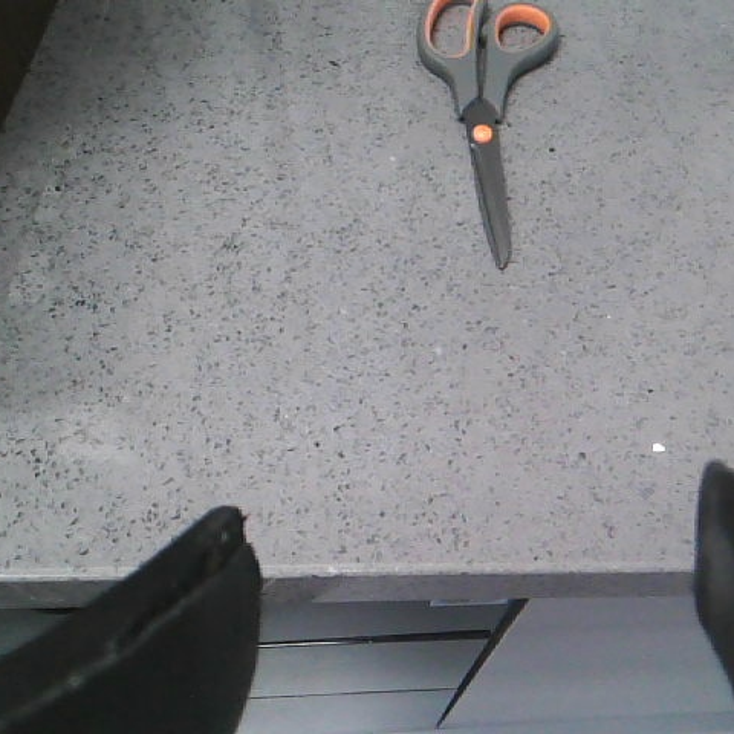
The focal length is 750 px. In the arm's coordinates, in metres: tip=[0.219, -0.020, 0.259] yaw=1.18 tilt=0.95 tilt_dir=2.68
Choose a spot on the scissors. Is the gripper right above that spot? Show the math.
Scissors: at (479, 75)
Going straight down, the gripper lands at: (442, 713)
Offset right in the picture: about 0.018 m
Offset up in the picture: about 0.307 m
Picture right, in the arm's axes = (cos(yaw), sin(yaw)) = (cos(1.18), sin(1.18)) = (0.381, 0.925)
Picture up, in the arm's axes = (-sin(yaw), cos(yaw)) = (-0.925, 0.381)
Move = offset right * picture right + offset up * picture up = 0.018 * (0.381, 0.925) + 0.307 * (-0.925, 0.381) = (-0.277, 0.134) m
New position = tip + move = (0.219, -0.020) + (-0.277, 0.134) = (-0.058, 0.114) m
Distance to move = sqrt((-0.277)^2 + 0.134^2) = 0.308 m
Lined up (within 0.02 m)? 0.308 >= 0.02, so no
